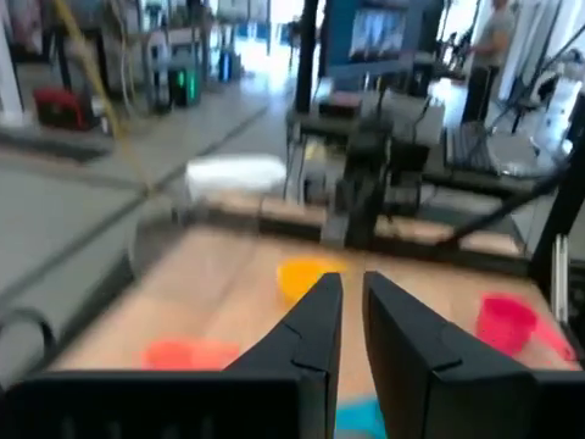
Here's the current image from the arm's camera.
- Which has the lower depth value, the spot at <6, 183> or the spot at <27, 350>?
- Looks like the spot at <27, 350>.
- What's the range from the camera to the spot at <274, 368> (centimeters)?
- Around 6 cm.
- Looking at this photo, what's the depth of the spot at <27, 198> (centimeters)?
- Its depth is about 278 cm.
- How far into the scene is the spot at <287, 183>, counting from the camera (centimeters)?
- It's roughly 152 cm from the lens.
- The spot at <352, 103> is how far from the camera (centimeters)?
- Looks like 125 cm.
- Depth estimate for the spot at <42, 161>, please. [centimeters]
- The spot at <42, 161> sits about 334 cm away.
